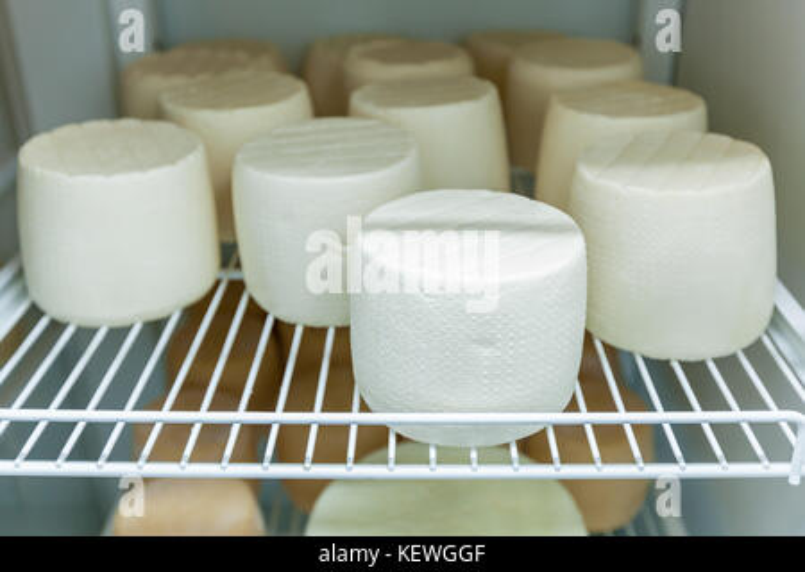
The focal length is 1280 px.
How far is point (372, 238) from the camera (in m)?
0.62
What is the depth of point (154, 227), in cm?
69.0
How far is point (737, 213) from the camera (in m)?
0.65
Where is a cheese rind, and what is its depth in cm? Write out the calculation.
Pixel: (473, 317)
Edges: (430, 442), (507, 193)
Size in pixels = √((507 - 430)² + (442 - 193)²) = 261 px
Actual size ≈ 12.5 cm
Depth = focal length × actual size / size in pixels = 1280 × 12.5 / 261 = 61.3 cm
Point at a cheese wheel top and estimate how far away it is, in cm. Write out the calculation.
Pixel: (673, 161)
Edges: (578, 161), (770, 165)
Size in pixels = √((770 - 578)² + (165 - 161)²) = 192 px
Actual size ≈ 10.2 cm
Depth = focal length × actual size / size in pixels = 1280 × 10.2 / 192 = 68.0 cm
